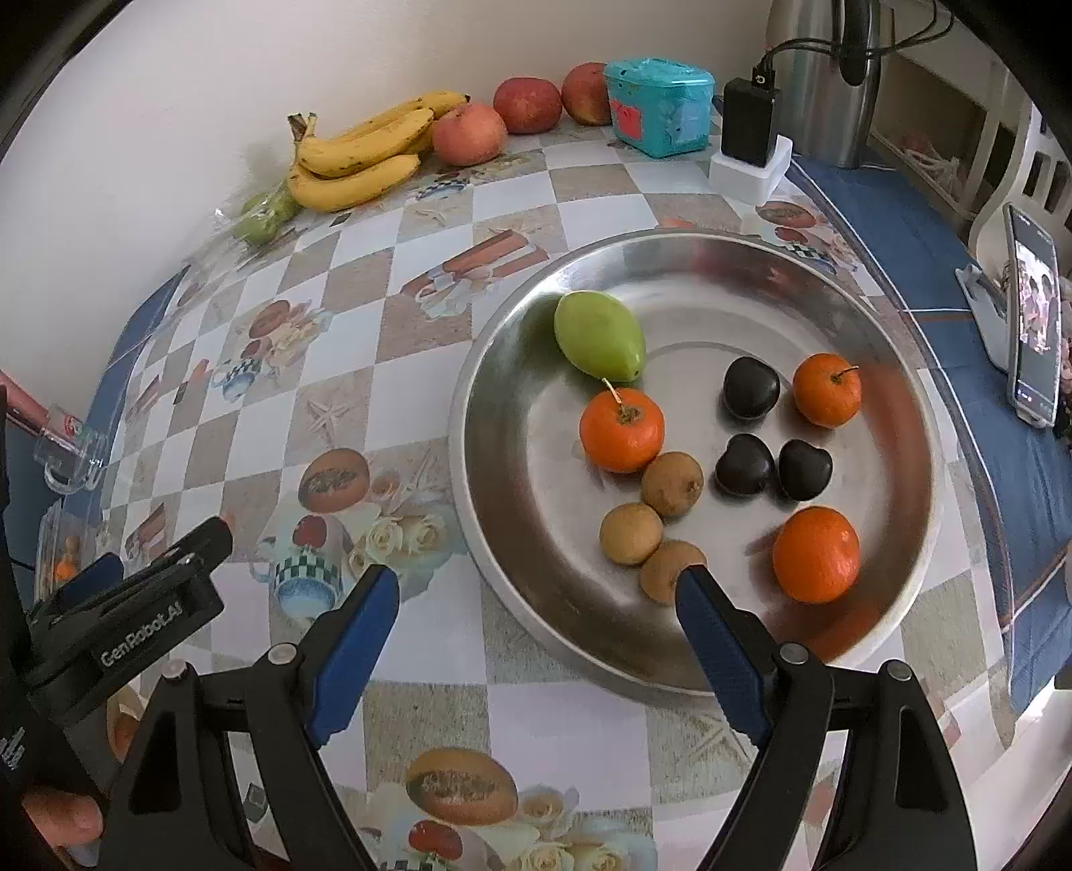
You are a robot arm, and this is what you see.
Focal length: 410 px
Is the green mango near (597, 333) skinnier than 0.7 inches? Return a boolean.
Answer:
False
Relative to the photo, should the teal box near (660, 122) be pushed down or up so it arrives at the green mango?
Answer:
down
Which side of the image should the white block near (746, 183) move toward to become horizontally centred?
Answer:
left
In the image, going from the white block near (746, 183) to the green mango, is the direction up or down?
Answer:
down
